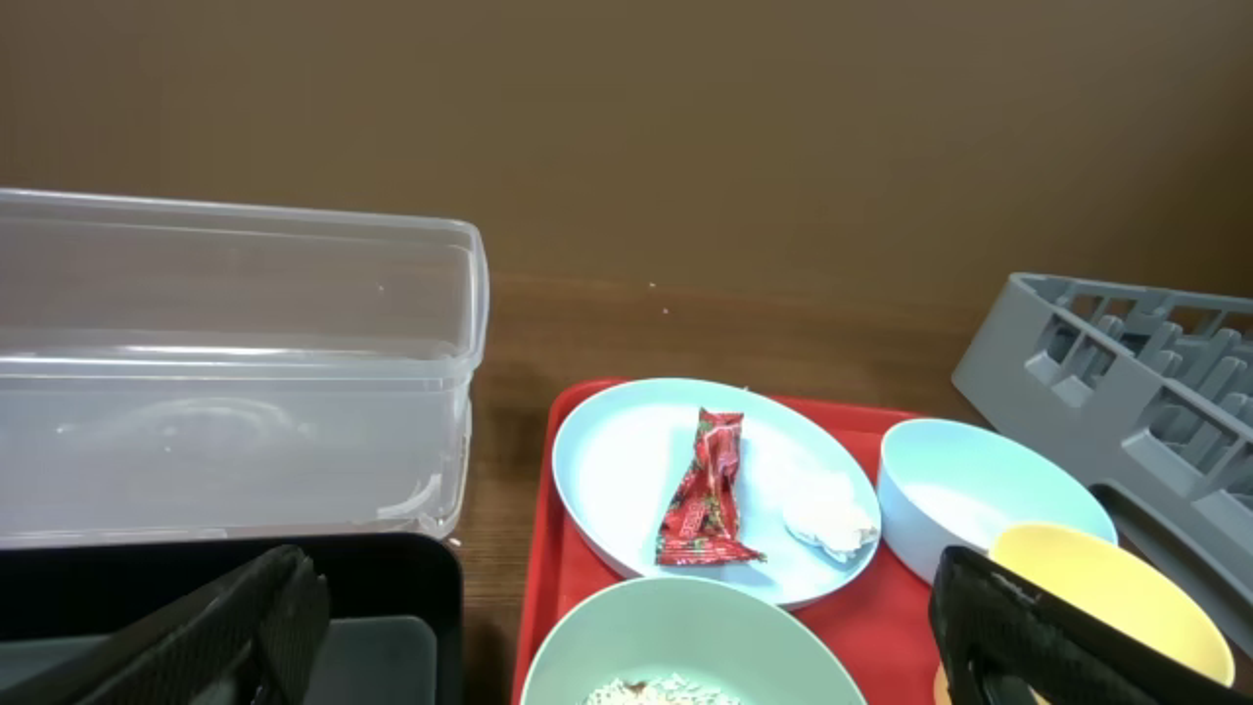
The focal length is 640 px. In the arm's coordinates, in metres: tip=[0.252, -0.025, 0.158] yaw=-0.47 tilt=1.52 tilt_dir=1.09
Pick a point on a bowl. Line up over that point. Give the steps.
Bowl: pixel (968, 482)
Where the gripper would land: below the picture
Offset right in the picture ~ 0.233 m
Offset up in the picture ~ 0.233 m
Picture right, in the arm's axes = (cos(yaw), sin(yaw)) = (cos(-0.47), sin(-0.47)) = (0.892, -0.453)
Picture up, in the arm's axes = (-sin(yaw), cos(yaw)) = (0.453, 0.892)
Move = offset right * picture right + offset up * picture up = 0.233 * (0.892, -0.453) + 0.233 * (0.453, 0.892) = (0.313, 0.102) m
Target = tip + move = (0.252, -0.025) + (0.313, 0.102) = (0.565, 0.077) m
Length of the move = sqrt(0.313**2 + 0.102**2) = 0.329 m
Lined up before the move (within 0.02 m)? 0.329 >= 0.02, so no
